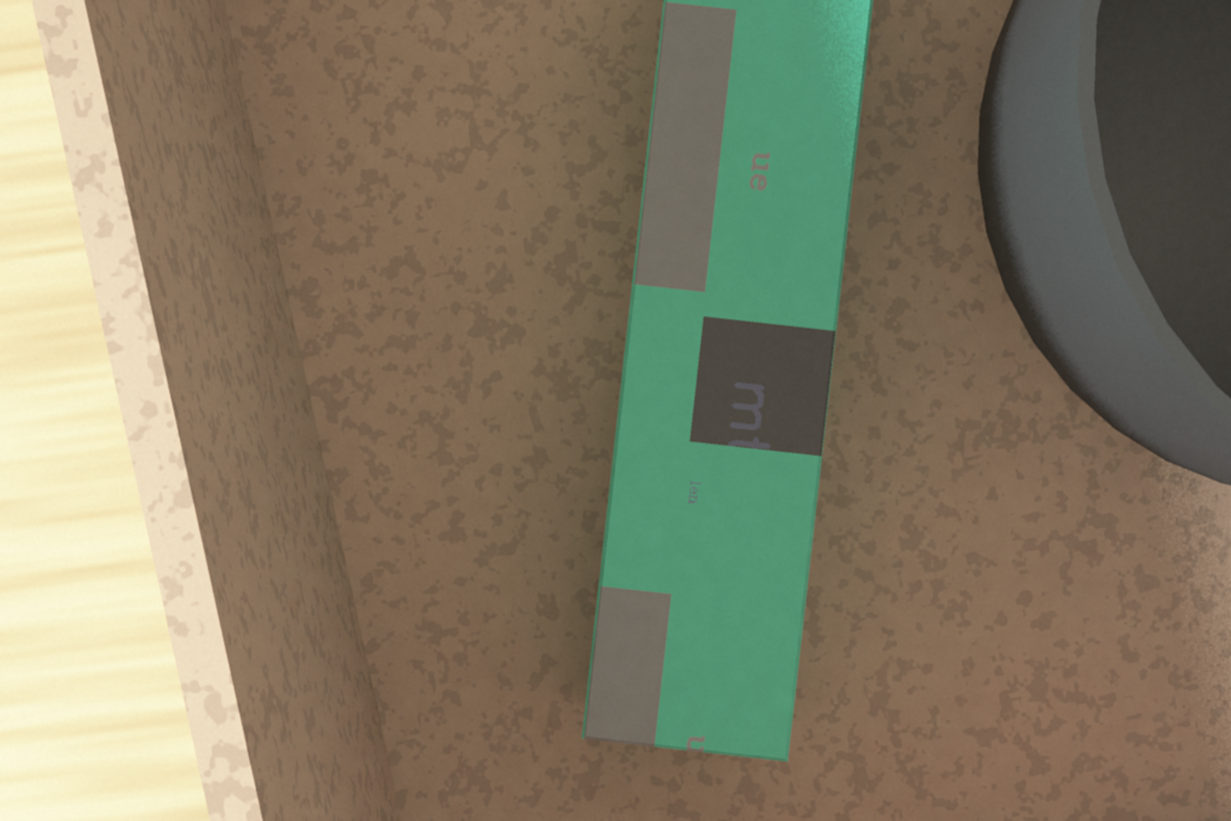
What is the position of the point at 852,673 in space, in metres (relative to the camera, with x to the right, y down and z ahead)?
(0.057, 0.063, 0.385)

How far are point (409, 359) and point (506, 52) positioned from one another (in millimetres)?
77

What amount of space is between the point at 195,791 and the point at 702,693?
0.431 ft

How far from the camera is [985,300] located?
384 mm

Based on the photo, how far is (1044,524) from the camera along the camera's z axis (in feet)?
1.261

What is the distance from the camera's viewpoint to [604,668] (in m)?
0.349

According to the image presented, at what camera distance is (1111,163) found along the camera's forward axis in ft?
1.244

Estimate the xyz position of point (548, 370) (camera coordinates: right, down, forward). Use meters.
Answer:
(-0.016, -0.010, 0.385)

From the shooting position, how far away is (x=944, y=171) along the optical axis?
38.4 cm

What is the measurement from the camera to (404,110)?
385mm

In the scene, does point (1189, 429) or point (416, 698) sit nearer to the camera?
point (1189, 429)

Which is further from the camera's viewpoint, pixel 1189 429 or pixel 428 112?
pixel 428 112

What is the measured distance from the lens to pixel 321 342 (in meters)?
0.385

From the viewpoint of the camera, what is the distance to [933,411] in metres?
0.384

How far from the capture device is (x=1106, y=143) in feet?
1.244

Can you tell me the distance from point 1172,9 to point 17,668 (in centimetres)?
31.8

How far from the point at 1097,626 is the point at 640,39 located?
0.178 metres

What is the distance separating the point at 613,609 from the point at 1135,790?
139mm

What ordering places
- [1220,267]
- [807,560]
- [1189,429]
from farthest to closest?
1. [1220,267]
2. [807,560]
3. [1189,429]

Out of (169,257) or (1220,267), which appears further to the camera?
(1220,267)

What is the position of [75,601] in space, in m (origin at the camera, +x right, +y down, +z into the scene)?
(-0.131, 0.046, 0.390)

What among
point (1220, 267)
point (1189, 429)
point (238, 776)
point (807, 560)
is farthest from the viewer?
point (1220, 267)

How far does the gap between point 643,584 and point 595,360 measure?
0.063 m
